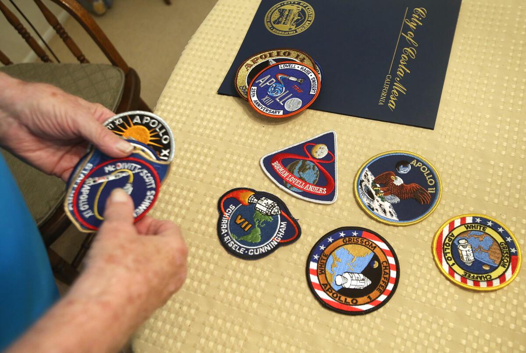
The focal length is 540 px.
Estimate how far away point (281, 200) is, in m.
0.643
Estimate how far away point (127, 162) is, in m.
0.594
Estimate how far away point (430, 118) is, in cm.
67.9
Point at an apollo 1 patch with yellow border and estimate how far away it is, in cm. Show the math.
Pixel: (476, 252)
Opposite edges: (434, 236), (520, 268)
Apparent size = sqrt((520 - 434)^2 + (268 - 236)^2) = 92 px
Physical size ≈ 9.9 cm
Depth = focal length * physical size / apparent size = 540 * 9.9 / 92 = 58.1 cm
